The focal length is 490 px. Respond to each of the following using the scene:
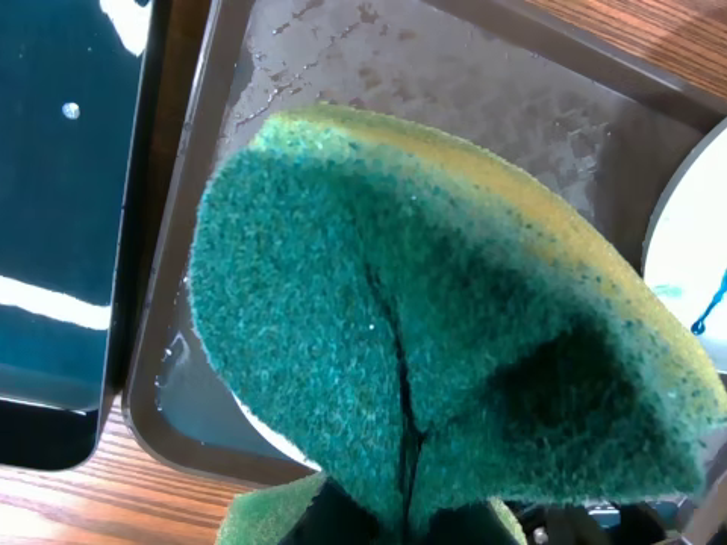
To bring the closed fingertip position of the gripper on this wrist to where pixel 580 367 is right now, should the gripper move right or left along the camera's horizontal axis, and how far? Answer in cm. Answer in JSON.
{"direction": "right", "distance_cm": 1.9}

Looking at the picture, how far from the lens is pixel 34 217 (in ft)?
0.833

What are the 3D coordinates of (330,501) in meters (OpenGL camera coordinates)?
(-0.004, -0.030, -0.066)

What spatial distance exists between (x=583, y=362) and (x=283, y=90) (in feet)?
0.691

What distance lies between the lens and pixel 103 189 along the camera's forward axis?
0.818ft

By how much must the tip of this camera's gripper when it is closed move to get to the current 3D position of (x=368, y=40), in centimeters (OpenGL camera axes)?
(-0.4, 14.1, -13.1)

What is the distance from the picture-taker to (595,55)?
22.2cm

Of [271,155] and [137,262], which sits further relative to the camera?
[137,262]

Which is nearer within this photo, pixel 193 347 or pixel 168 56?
pixel 168 56

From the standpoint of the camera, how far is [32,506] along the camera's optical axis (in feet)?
1.083

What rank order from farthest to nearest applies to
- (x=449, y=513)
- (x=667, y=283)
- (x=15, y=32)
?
(x=667, y=283) > (x=15, y=32) > (x=449, y=513)

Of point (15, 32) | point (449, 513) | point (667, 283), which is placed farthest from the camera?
point (667, 283)

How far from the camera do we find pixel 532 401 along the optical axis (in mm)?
60

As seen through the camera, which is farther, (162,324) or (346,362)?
(162,324)

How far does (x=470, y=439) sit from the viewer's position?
6.2 centimetres

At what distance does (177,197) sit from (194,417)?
137 mm

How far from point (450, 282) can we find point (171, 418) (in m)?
0.284

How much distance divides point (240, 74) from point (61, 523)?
1.018 feet

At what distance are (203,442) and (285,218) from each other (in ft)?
0.924

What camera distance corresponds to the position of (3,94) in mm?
233

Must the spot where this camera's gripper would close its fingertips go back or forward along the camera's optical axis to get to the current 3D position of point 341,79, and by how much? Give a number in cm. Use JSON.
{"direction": "forward", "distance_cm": 13.7}

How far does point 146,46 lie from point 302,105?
0.068 meters

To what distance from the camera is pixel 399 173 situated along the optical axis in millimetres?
63

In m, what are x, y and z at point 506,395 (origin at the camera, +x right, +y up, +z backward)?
(0.018, -0.016, -0.061)

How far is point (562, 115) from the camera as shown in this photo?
23.9cm

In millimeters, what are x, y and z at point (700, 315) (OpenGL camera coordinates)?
(203, -26, -278)

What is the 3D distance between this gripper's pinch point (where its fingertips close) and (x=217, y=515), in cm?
29.5
